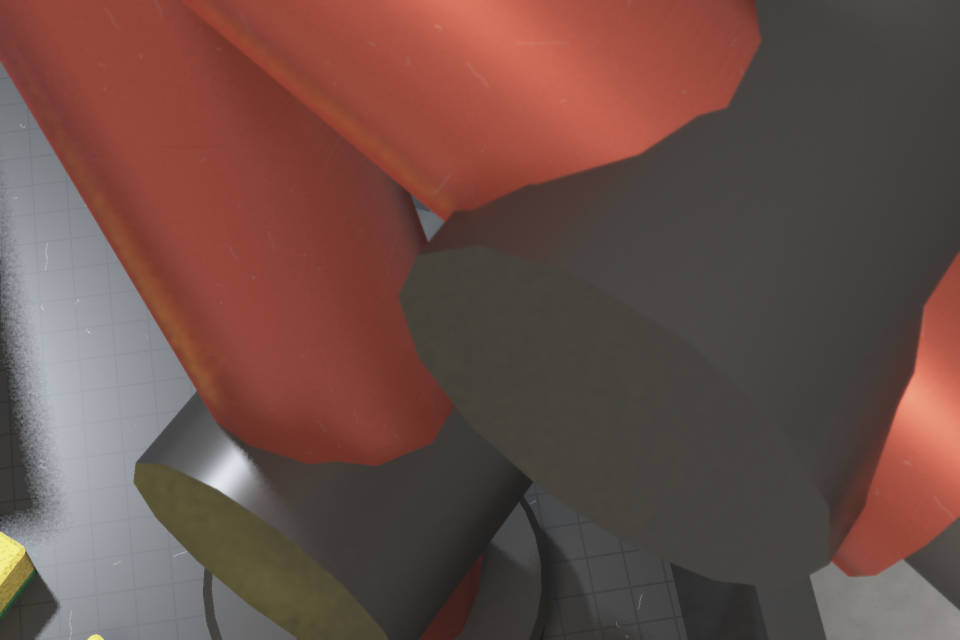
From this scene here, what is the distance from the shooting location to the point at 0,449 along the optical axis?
0.778 m

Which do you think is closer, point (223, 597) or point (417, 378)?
point (417, 378)

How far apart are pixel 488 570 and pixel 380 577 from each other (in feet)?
0.629

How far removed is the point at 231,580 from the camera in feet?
1.999

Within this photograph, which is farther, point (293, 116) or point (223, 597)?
point (223, 597)

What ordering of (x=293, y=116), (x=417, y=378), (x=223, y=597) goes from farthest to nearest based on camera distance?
(x=223, y=597)
(x=417, y=378)
(x=293, y=116)

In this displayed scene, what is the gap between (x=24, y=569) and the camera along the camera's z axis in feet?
2.412

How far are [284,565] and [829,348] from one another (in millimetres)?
258

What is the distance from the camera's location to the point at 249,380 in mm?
501

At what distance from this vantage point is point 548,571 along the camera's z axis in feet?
2.385

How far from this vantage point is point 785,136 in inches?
13.70

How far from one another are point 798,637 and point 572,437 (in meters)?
0.252

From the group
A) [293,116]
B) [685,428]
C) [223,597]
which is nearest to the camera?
[685,428]

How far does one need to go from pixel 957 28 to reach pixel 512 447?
0.139 m

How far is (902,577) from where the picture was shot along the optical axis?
1.742 metres

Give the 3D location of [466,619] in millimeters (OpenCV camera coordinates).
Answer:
(-5, 121, 709)

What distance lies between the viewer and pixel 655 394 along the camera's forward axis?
351 mm

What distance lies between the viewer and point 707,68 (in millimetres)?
351

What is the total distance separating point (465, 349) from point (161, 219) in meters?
0.101

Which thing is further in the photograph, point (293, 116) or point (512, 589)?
point (512, 589)

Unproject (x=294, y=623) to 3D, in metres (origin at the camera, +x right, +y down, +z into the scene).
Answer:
(-0.064, 0.104, 0.602)

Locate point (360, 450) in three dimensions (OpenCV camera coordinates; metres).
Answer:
(-0.036, 0.039, 0.530)
